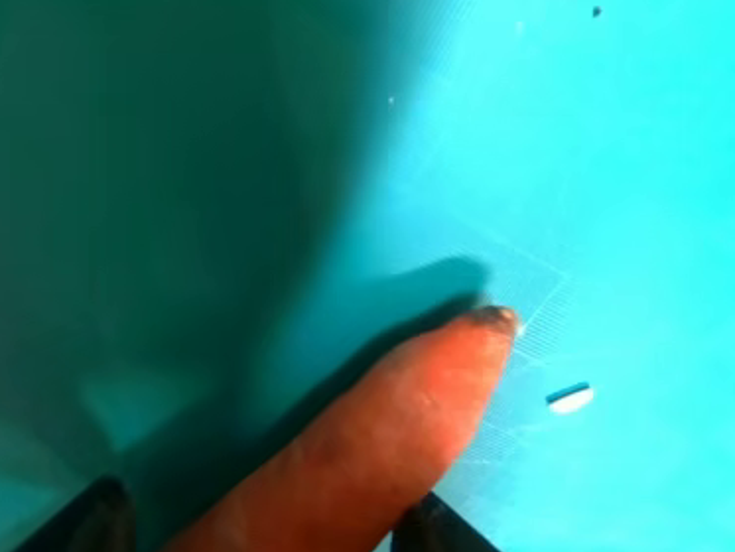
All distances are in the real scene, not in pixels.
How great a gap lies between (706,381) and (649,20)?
0.052 m

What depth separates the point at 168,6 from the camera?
65 millimetres

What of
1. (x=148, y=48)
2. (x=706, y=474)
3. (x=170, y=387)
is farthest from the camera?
(x=706, y=474)

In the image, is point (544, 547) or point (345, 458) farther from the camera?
point (544, 547)

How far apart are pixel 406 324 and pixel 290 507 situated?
28 mm

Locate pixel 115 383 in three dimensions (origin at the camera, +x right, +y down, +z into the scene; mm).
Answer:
(-35, 15, 85)

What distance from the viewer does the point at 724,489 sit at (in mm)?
110

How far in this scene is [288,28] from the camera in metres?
0.068

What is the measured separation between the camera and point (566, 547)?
11.2 centimetres

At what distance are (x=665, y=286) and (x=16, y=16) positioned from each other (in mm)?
85

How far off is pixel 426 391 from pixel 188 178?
38 mm

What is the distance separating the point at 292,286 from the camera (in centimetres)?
8.2

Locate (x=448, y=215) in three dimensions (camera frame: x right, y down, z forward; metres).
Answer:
(0.009, -0.007, 0.081)

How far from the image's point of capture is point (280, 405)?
0.090m

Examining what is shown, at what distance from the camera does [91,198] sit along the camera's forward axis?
7.3 centimetres

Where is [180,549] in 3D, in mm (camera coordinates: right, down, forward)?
(-25, 36, 81)

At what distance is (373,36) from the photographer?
0.230ft

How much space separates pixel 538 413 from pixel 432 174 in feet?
0.134

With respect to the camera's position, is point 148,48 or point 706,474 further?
point 706,474

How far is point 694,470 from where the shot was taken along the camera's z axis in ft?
0.351

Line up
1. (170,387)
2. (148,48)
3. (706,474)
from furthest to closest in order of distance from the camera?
(706,474) > (170,387) > (148,48)

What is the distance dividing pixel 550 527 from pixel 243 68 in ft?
0.284
